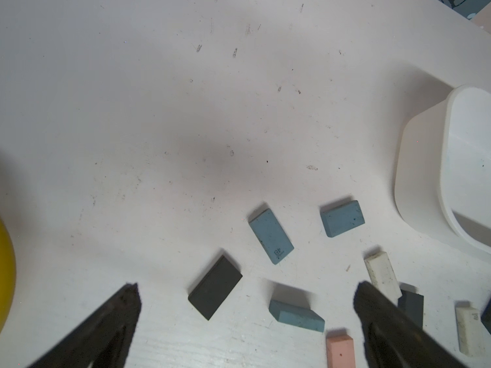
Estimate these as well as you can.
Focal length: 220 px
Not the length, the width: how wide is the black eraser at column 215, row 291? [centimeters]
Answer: About 2.7 centimeters, judging by the image.
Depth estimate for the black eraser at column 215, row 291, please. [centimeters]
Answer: The black eraser at column 215, row 291 sits about 19.3 centimeters away.
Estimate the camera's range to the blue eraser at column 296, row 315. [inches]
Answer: The depth is 7.6 inches.
